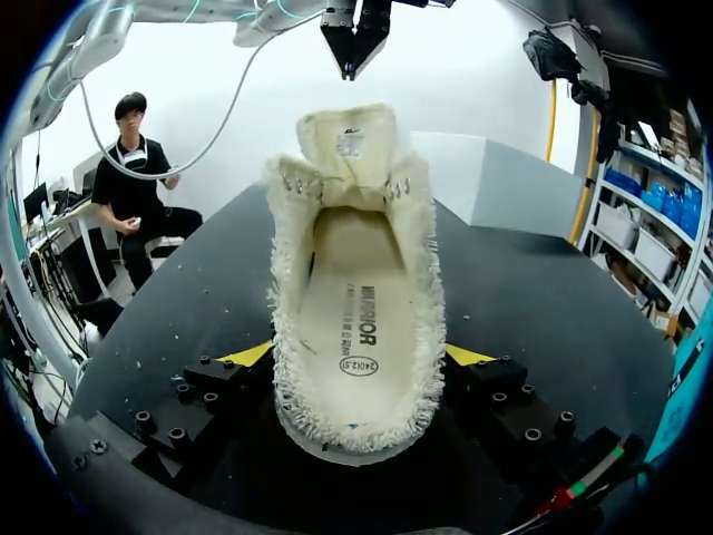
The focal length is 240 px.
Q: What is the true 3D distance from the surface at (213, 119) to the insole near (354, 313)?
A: 67.3 in
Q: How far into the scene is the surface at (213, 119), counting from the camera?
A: 44.6 in
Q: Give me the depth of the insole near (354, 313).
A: 5.2 in
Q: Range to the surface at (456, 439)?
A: 3.3 in
